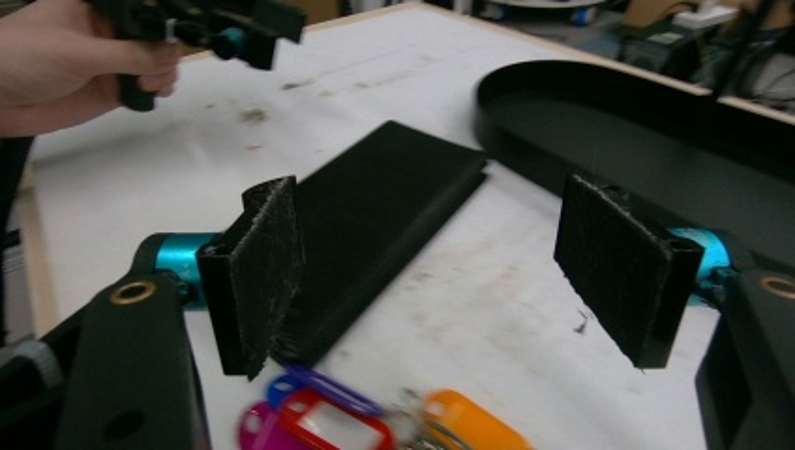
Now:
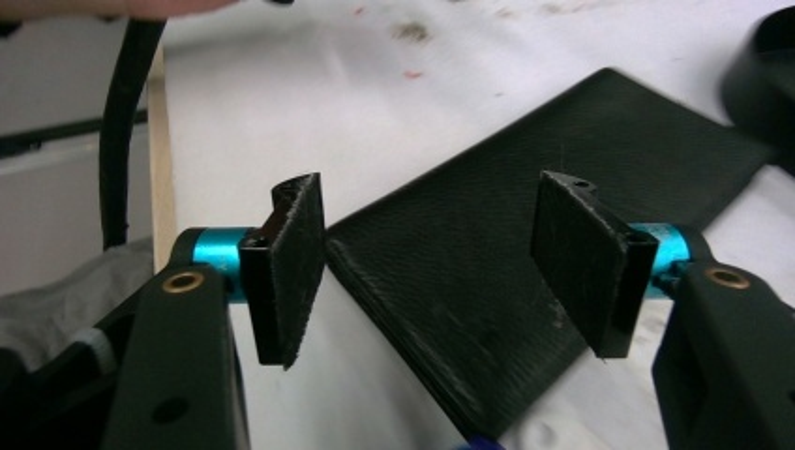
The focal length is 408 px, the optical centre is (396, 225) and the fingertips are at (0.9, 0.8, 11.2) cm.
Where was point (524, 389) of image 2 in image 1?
[334, 328]
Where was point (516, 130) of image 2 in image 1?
[332, 168]
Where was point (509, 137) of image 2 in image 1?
[328, 174]
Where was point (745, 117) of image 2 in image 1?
[488, 143]
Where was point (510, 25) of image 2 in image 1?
[331, 100]
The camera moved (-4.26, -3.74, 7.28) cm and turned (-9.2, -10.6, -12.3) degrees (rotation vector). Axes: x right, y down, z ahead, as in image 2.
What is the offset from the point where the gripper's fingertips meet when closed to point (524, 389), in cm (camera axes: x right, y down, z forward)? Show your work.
Same point in image 1: (334, 328)
Lens distortion: small
Without the rotation = (334, 328) rotated by (9.2, 10.6, 12.3) degrees = (397, 253)
Disparity in y = 253 - 389 = -136 px
Pixels from centre = 253 - 225 = 28 px
Depth = (focal length * move down - pixels from centre * move ahead) / disparity = (408 * (-3.74) - 28 * 7.28) / (-136) = (-1525.92 - 203.84) / (-136) = -1729.76 / (-136) = 12.7 cm
Right of the camera = (x - centre x) * depth / focal length = (524 - 396) * 12.7 / 408 = 4.0 cm
Down from the camera = (y - centre y) * depth / focal length = (389 - 225) * 12.7 / 408 = 5.1 cm
Offset = (right, down, depth) - fingertips = (4.0, 5.1, 12.7) - (0.9, 0.8, 11.2) = (3.1, 4.3, 1.5) cm
Between the fingers? no
